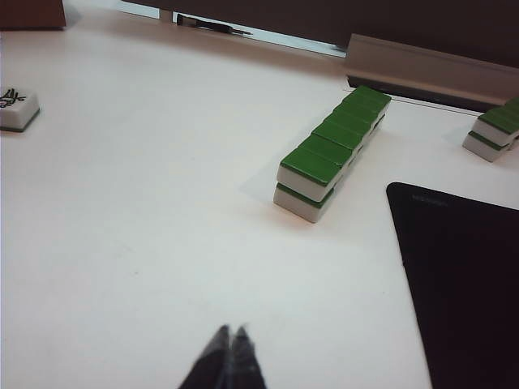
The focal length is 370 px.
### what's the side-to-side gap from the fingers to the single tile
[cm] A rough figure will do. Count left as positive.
+21

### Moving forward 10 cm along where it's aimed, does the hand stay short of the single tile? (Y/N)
Y

